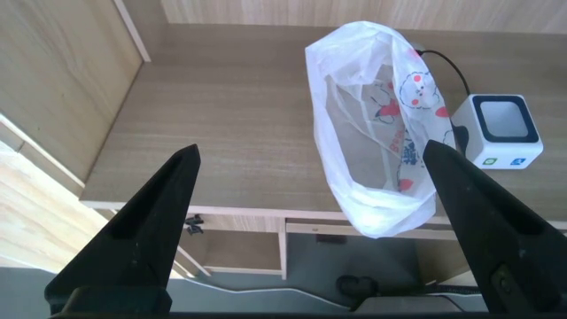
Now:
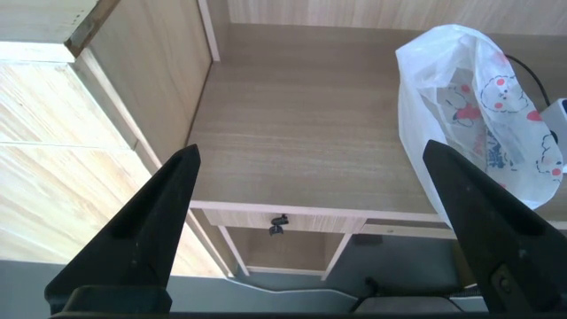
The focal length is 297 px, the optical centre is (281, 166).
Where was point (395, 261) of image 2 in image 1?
[358, 260]
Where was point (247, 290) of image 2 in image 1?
[209, 290]
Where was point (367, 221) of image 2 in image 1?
[287, 221]
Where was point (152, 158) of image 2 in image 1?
[50, 159]
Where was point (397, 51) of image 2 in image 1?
[307, 49]
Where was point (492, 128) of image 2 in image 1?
[408, 124]
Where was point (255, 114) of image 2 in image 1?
[177, 114]
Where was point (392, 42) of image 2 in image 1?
hidden
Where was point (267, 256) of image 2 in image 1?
[225, 256]
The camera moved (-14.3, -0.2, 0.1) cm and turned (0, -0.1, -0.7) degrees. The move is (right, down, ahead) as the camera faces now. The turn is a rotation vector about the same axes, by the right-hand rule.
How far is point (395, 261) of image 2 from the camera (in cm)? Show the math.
In image 1: (358, 260)
Lens distortion: small
With the camera's turn undone = (358, 260) rotated by (0, 0.1, 0.7) degrees = (357, 261)
Parallax in x = 357 - 395 = -38 px
Pixels from centre = 357 - 281 = 76 px
Depth = (focal length · move right - pixels from centre · move ahead) / parallax = (297 · (-14.3) - 76 · 0.1) / (-38) = (-4247.1 - 7.6) / (-38) = -4254.7 / (-38) = 112.0 cm
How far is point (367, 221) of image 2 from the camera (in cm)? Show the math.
In image 1: (287, 221)
Lens distortion: small
With the camera's turn undone = (287, 221) rotated by (0, 0.1, 0.7) degrees = (287, 221)
Parallax in x = 287 - 367 = -80 px
Pixels from centre = 287 - 281 = 6 px
Depth = (focal length · move right - pixels from centre · move ahead) / parallax = (297 · (-14.3) - 6 · 0.1) / (-80) = (-4247.1 - 0.6) / (-80) = -4247.7 / (-80) = 53.1 cm
